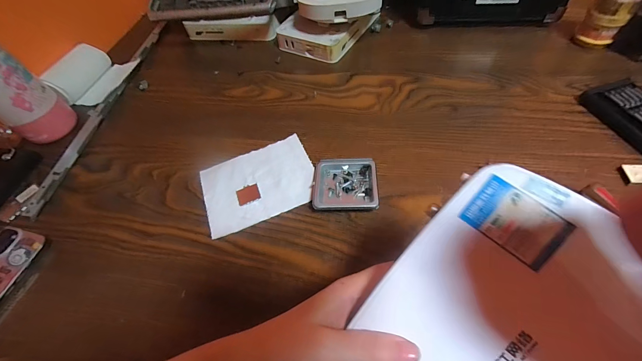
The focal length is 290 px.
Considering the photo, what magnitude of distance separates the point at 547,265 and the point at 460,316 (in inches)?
1.99

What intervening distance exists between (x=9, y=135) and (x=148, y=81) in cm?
18.8

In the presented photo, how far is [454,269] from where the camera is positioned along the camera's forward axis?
0.514 feet

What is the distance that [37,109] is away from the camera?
0.368 m

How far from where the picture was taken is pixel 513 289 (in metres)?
0.148

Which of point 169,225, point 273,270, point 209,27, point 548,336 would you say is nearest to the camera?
point 548,336

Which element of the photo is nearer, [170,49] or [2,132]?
[2,132]

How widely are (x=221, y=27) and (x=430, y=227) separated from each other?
51.0cm

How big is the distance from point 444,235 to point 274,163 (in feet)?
0.800

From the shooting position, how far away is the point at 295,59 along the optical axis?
1.555 feet

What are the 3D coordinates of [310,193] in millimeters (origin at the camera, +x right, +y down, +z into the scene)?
(-12, 15, 333)

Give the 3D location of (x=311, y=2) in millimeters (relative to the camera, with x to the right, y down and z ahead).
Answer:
(-13, -255, 412)

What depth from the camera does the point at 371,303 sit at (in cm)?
16.7

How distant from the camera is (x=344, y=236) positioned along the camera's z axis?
11.79 inches

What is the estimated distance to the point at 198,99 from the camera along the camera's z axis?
43.2cm

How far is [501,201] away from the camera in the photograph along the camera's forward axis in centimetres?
15.3

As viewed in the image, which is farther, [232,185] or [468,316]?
[232,185]

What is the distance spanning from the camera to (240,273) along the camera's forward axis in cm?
29.4

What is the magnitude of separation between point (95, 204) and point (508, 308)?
0.427 meters

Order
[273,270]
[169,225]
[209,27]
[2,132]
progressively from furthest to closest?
[209,27], [2,132], [169,225], [273,270]

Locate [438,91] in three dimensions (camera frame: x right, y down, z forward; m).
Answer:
(0.164, -0.124, 0.403)

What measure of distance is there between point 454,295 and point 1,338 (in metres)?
0.441
